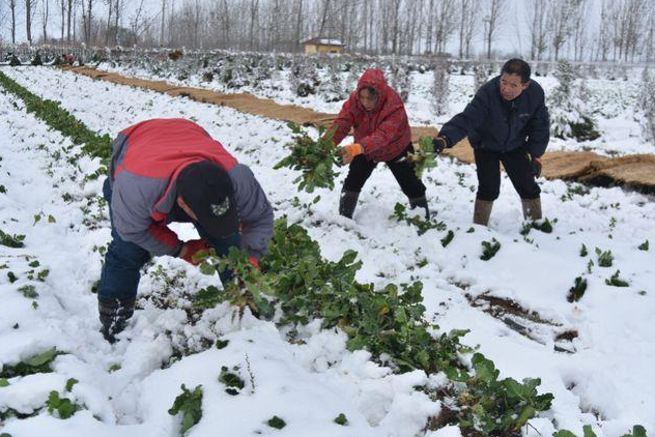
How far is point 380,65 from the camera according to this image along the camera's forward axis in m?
24.0

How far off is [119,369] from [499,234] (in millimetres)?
3523

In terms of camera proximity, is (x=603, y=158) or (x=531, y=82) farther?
(x=603, y=158)

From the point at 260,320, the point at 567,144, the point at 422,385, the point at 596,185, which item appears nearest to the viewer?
the point at 422,385

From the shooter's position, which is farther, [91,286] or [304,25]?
[304,25]

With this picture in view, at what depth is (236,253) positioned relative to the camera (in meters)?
2.70

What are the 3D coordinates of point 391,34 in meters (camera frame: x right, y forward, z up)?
(6.66, 54.48, 19.22)

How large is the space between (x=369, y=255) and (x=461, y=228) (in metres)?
1.02

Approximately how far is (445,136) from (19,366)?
3.60 m

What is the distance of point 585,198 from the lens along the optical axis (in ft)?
19.3

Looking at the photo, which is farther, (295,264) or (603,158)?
(603,158)

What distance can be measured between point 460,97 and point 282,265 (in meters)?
16.5

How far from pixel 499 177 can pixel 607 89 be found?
20987mm

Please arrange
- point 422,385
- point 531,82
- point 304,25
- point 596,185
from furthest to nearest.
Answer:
point 304,25, point 596,185, point 531,82, point 422,385

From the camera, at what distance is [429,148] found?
442cm

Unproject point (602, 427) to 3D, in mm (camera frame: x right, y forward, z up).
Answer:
(1361, 2564, -1033)

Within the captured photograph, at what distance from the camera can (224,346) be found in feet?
9.72

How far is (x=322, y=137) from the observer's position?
14.8 ft

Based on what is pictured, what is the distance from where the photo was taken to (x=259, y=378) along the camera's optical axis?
2.66 m

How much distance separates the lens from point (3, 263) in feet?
13.4

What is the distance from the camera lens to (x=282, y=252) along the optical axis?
3.96m

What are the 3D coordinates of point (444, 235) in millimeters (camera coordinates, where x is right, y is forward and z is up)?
(1096, 4891, -161)

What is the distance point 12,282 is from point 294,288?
2060 mm
